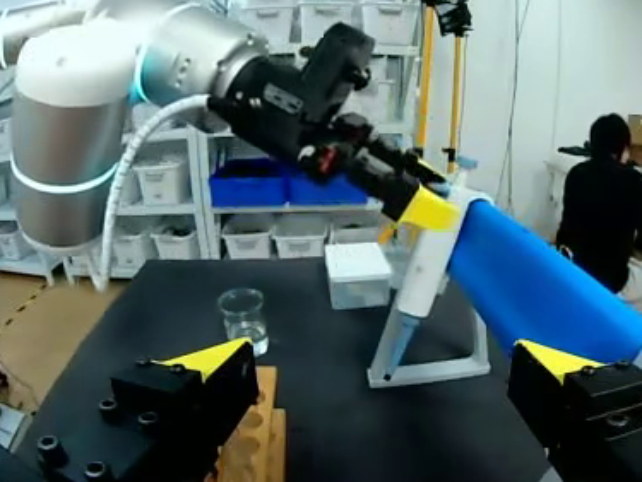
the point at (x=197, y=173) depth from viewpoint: 187 centimeters
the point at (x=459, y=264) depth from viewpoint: 28 centimeters
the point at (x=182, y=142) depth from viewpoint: 226 centimeters
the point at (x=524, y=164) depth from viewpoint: 237 centimeters
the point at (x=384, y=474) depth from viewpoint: 32 centimeters
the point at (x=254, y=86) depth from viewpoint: 25 centimeters
